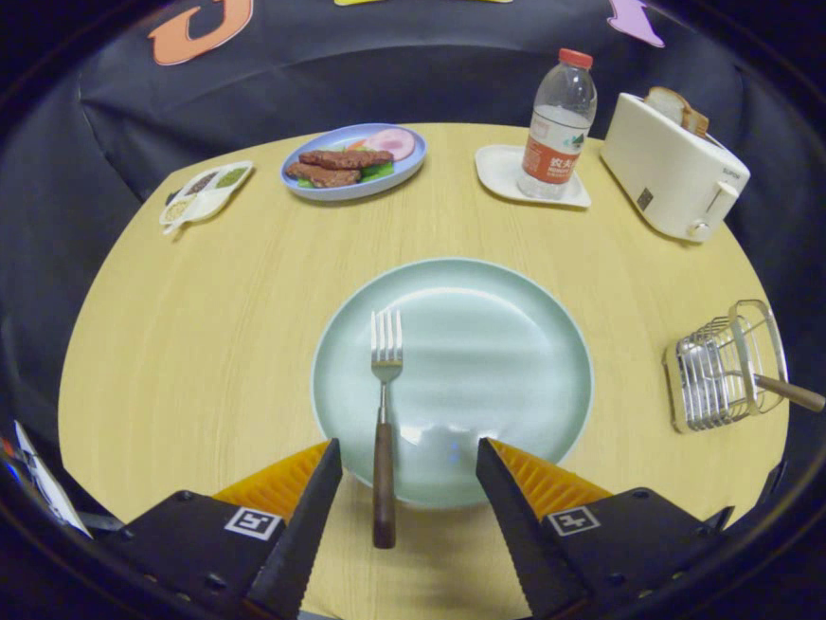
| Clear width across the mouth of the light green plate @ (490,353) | 19.5 cm |
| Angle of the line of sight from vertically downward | 28 degrees |
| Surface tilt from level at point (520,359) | 4 degrees |
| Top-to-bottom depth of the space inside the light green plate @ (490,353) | 2.1 cm |
